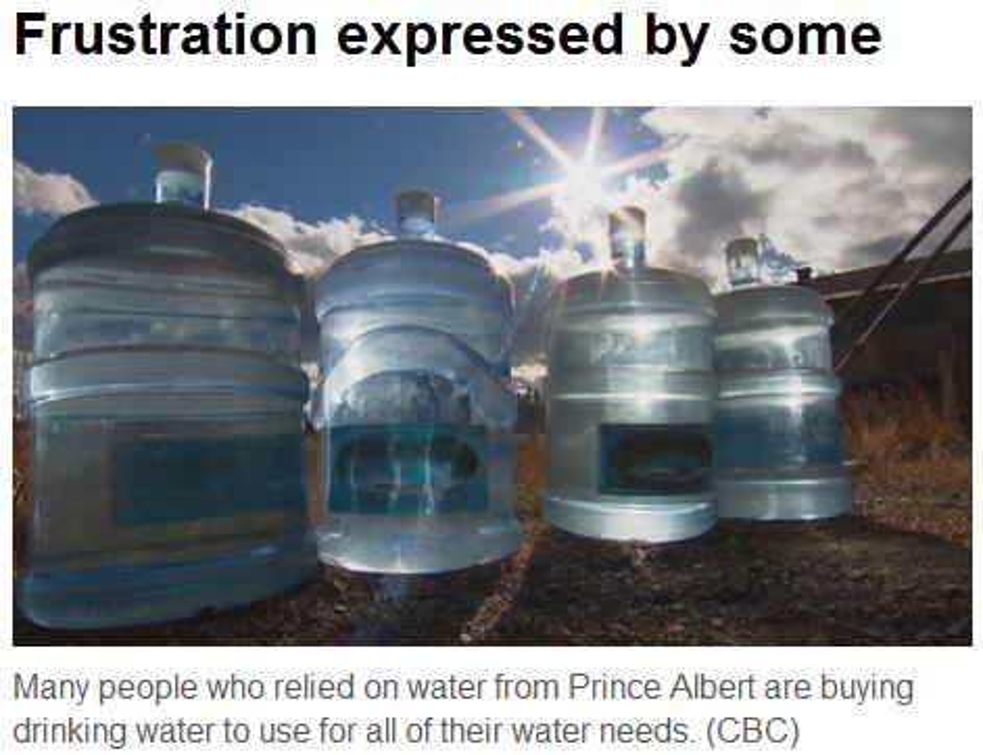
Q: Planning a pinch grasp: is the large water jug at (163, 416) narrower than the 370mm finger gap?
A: Yes.
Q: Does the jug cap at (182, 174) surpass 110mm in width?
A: No.
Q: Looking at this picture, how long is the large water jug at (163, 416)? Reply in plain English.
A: 453mm.
